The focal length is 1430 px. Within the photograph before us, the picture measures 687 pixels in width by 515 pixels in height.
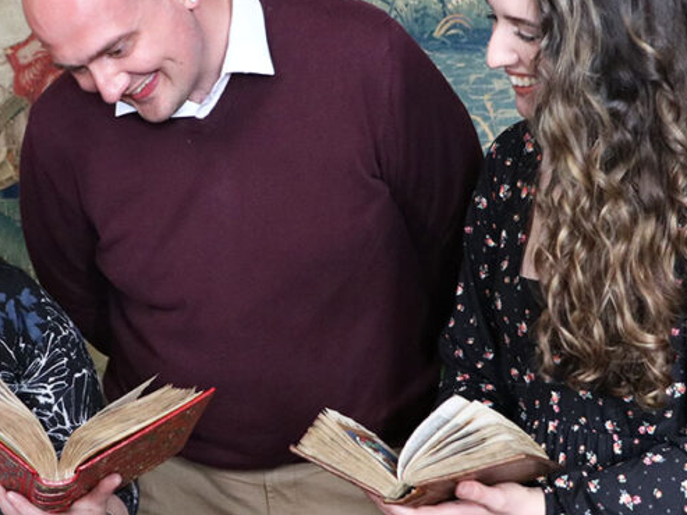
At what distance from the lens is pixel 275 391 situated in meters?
2.98

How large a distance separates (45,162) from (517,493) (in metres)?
1.38

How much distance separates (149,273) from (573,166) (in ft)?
3.62

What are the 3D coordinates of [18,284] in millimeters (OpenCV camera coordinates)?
(-606, 50, 2646)

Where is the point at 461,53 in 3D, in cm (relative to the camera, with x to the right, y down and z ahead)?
(35, -60, 427)

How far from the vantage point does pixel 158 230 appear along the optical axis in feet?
9.73

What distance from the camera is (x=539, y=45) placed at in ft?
7.29

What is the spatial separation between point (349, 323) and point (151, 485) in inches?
24.6

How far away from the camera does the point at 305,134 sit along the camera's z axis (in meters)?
2.94

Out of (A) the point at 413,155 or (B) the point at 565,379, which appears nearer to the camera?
(B) the point at 565,379

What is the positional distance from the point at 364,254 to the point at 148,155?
0.49 m

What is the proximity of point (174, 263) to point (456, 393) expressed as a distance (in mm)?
683

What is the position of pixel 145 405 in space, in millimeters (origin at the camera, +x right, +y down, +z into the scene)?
(-321, 241, 2307)

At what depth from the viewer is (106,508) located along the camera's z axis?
2.55 m

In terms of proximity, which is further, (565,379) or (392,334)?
(392,334)

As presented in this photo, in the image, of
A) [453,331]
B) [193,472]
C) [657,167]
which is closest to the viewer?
[657,167]

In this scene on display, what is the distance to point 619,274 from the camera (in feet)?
7.14

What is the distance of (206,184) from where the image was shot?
293cm

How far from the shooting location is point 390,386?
304cm

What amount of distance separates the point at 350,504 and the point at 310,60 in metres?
0.95

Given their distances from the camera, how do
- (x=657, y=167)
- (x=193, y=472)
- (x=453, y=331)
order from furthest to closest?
1. (x=193, y=472)
2. (x=453, y=331)
3. (x=657, y=167)

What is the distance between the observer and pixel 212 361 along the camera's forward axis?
9.77ft

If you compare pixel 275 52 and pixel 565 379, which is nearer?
pixel 565 379
